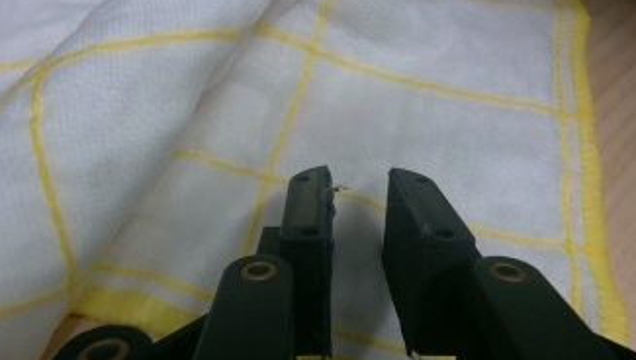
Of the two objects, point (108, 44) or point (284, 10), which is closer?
point (108, 44)

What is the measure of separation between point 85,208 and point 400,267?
7.1 centimetres

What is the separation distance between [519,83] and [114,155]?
12.4 cm

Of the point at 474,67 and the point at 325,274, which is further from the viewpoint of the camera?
the point at 474,67

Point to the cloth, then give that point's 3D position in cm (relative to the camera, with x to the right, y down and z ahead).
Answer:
[296, 83], at (-0.7, -3.0, 13.3)

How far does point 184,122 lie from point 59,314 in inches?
2.07

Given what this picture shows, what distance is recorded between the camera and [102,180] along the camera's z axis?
0.319 ft

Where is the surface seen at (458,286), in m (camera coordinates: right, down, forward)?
(0.025, 0.019, 0.073)

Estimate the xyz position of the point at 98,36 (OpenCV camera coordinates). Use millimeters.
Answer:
(-50, -33, 98)

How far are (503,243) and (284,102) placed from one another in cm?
7.4

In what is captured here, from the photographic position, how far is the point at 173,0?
11.0cm

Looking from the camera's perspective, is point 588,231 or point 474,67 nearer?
point 588,231

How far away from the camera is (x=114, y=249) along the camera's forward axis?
107 mm

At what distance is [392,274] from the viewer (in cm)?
9.5

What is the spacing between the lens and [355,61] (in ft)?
0.45

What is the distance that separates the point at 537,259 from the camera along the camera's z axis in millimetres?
112

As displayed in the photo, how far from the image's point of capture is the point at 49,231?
9.1cm

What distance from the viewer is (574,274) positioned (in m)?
0.11
